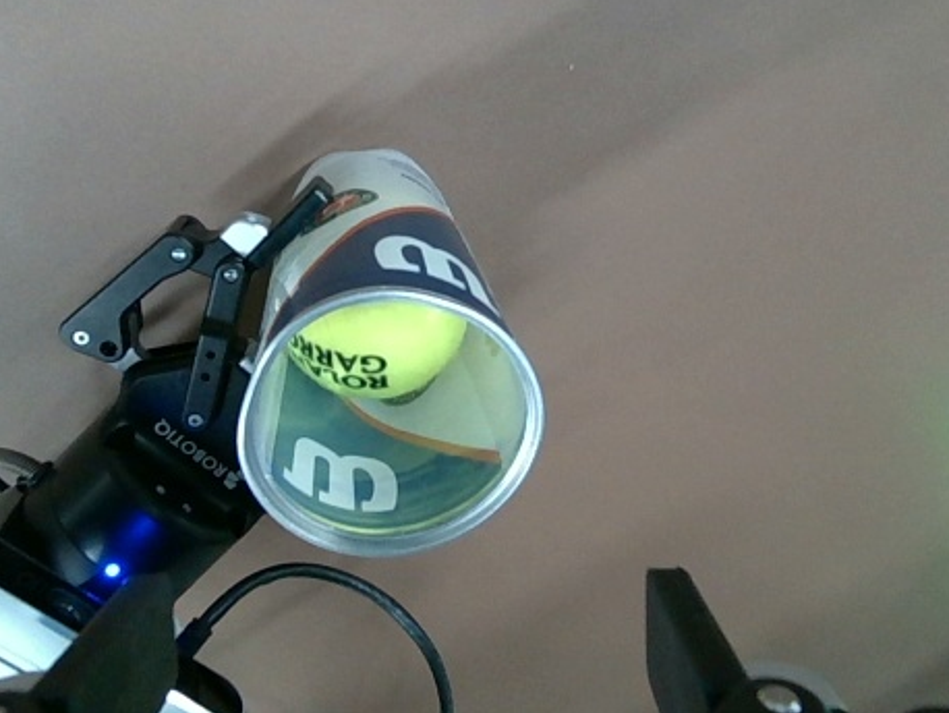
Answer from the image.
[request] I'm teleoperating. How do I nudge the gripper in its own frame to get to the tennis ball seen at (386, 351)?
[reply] left: 12 millimeters, up: 32 millimeters, forward: 88 millimeters
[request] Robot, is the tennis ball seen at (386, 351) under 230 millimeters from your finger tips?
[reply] yes
